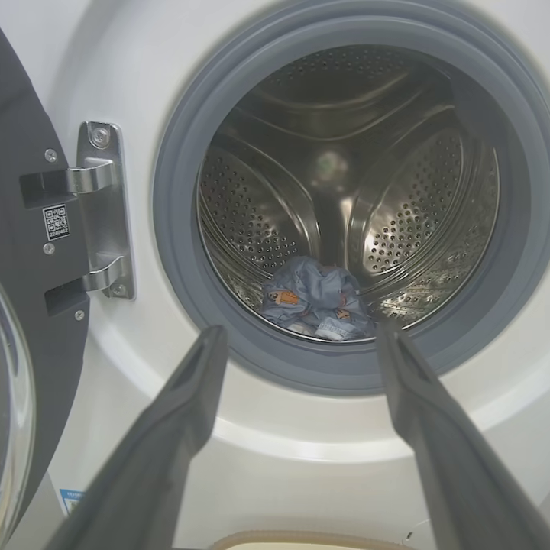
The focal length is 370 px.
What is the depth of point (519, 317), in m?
0.35
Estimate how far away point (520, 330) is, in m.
0.36
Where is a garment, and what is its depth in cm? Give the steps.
Pixel: (310, 300)
Edges: (266, 282), (368, 316)
Size in the image = sqrt((368 - 266)**2 + (316 - 282)**2) = 108 px
Real size ~ 15.1 cm
Distance = focal length * real size / size in the image = 370 * 15.1 / 108 = 51.7 cm
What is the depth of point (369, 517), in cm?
45.6
